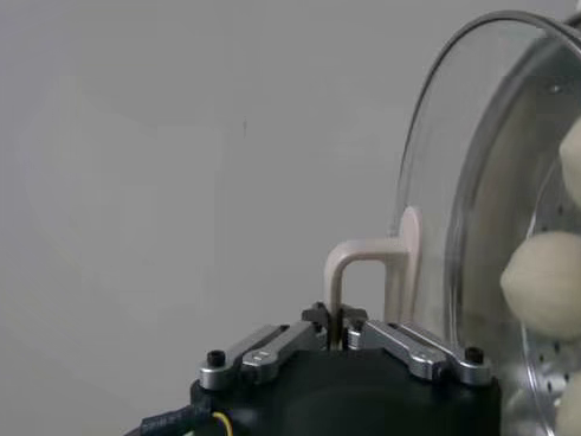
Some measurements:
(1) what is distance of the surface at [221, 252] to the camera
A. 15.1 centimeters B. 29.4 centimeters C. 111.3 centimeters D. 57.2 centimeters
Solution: D
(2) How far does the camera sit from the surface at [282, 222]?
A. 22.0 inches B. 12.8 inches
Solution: A
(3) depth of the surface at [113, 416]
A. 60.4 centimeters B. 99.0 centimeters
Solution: A
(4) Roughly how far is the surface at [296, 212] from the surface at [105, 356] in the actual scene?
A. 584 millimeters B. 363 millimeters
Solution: B
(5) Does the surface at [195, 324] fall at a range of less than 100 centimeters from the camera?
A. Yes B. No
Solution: A
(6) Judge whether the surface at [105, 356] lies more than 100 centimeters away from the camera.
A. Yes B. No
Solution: B
